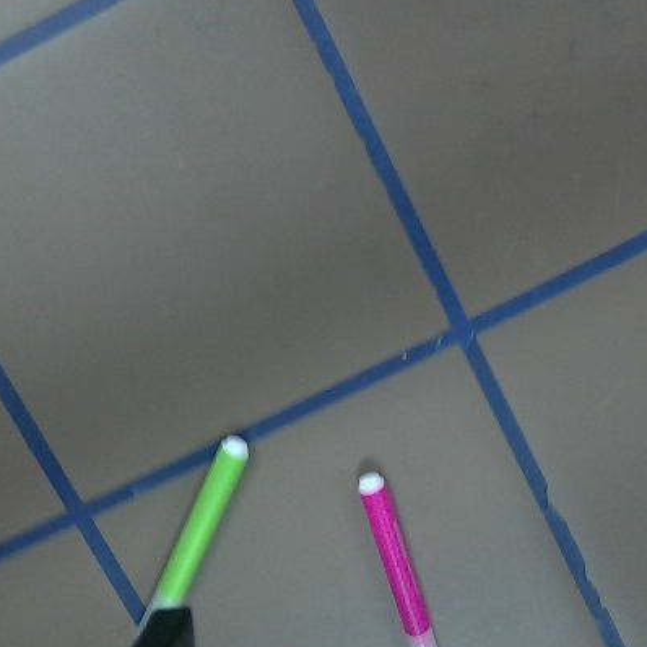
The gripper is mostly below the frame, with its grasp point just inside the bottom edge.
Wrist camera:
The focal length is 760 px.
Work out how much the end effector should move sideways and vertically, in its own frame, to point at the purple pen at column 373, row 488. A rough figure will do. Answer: 8 mm to the left, 48 mm down
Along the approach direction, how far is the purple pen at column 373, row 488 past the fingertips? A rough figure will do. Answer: about 256 mm
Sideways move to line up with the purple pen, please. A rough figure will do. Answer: 8 mm to the left
